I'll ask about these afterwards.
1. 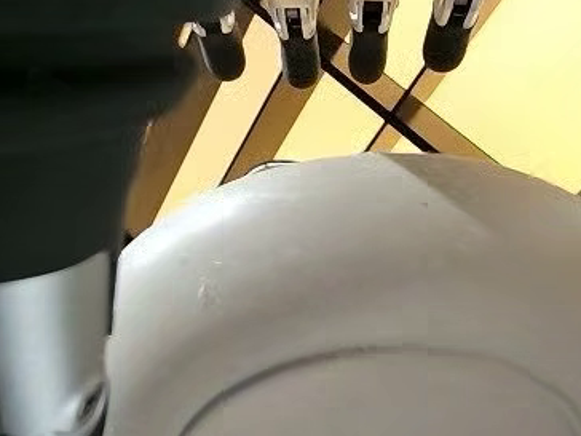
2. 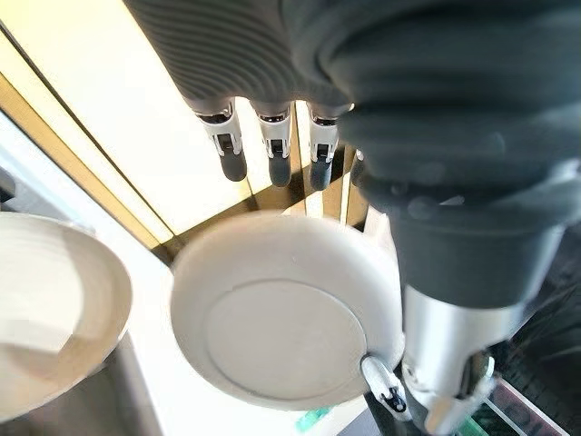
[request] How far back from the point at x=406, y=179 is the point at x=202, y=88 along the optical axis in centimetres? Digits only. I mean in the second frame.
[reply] 3.0
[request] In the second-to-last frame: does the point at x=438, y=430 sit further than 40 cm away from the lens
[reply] no
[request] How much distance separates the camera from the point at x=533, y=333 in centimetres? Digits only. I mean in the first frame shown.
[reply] 15.5
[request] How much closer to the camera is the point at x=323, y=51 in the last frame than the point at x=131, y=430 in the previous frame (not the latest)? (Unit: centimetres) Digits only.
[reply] 11.3
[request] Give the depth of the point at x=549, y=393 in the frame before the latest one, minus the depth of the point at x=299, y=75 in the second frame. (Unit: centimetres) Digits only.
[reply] 8.5
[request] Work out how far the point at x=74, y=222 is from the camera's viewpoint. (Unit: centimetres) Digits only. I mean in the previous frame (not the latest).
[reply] 6.4
